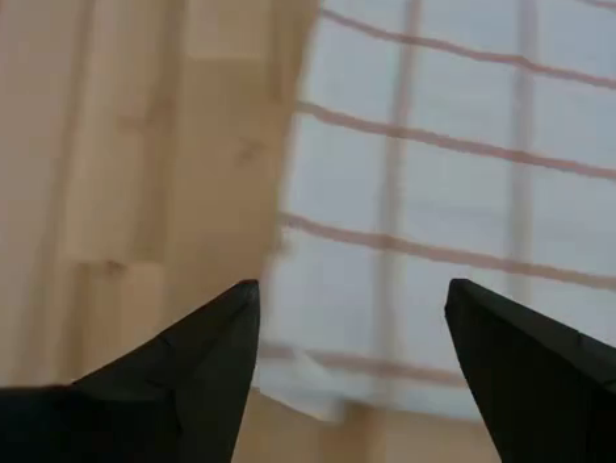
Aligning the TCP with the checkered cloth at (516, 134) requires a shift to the right.
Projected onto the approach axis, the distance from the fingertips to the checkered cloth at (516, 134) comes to 13.5 centimetres.
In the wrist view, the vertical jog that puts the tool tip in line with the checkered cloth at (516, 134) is 2.3 centimetres up.
